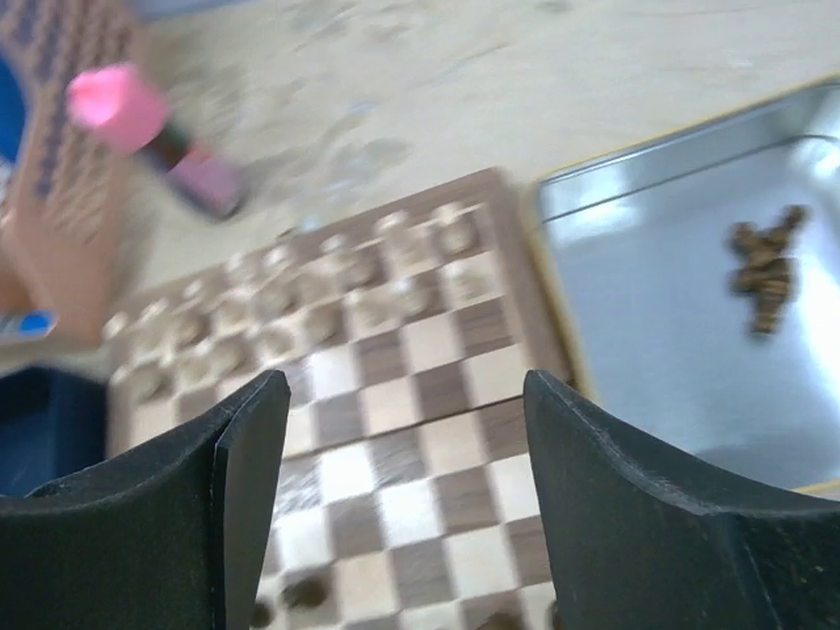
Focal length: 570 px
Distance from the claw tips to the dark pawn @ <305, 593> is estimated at 0.197 meters.
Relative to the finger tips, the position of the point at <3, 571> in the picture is lower.
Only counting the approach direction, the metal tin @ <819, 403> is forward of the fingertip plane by 0.061 meters.
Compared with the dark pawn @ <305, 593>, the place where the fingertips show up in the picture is higher.
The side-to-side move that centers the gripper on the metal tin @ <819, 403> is 0.202 meters to the right.
